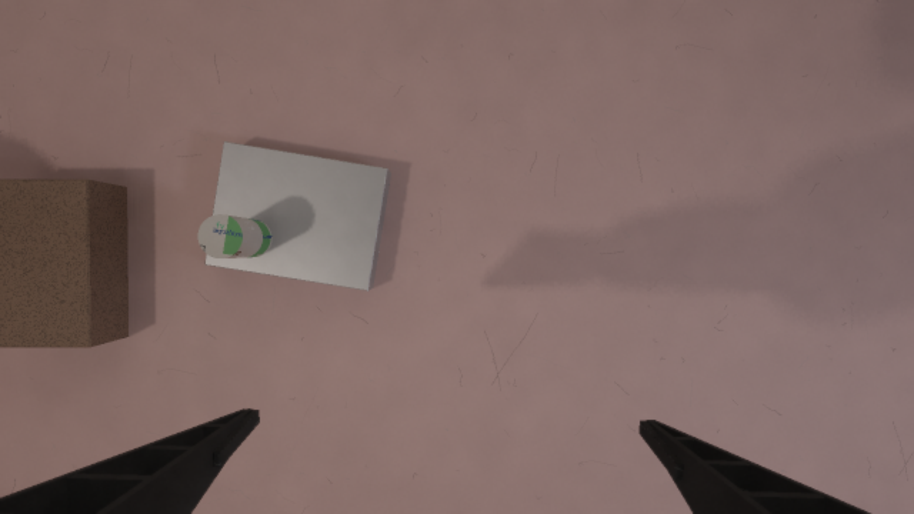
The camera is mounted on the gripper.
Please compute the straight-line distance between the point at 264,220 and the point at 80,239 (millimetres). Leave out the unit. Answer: 80
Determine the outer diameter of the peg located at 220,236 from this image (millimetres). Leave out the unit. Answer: 18
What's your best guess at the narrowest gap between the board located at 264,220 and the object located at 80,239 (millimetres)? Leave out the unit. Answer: 46
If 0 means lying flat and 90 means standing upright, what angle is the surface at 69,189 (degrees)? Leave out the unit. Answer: 1
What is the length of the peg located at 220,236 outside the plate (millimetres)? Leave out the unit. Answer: 34
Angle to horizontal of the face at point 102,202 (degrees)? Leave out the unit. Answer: 90
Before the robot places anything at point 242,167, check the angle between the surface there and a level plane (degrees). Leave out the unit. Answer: 0
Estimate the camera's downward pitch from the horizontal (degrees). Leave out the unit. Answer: 88
